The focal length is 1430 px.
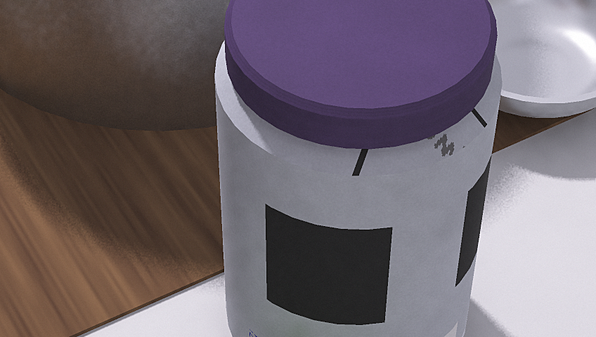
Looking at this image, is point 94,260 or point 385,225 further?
point 94,260

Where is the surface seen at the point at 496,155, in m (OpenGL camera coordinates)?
(0.076, 0.005, -0.546)

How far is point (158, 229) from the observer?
1.695 feet

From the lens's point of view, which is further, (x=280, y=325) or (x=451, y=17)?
(x=280, y=325)

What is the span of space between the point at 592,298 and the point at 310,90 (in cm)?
17.3

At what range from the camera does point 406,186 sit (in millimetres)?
385

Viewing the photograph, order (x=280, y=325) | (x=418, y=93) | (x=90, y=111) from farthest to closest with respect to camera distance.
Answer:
(x=90, y=111) → (x=280, y=325) → (x=418, y=93)

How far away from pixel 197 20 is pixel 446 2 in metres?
0.137

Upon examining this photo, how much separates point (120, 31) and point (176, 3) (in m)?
0.025

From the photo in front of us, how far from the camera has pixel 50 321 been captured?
488 millimetres

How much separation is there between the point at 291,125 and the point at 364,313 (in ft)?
0.243

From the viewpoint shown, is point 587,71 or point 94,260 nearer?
point 94,260

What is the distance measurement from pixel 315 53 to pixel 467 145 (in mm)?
48

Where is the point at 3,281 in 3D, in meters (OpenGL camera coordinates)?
(-0.103, -0.040, -0.500)

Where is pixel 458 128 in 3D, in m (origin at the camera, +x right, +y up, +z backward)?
(0.044, 0.011, -0.387)

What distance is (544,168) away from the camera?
54.1 cm

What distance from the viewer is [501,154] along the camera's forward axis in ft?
1.792

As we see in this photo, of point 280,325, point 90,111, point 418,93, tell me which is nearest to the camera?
point 418,93

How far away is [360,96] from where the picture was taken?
0.372m

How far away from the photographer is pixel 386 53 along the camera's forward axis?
15.09 inches

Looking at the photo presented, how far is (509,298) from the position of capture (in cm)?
49.8

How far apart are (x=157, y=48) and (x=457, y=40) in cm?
16.2

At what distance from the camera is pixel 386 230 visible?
0.397 m
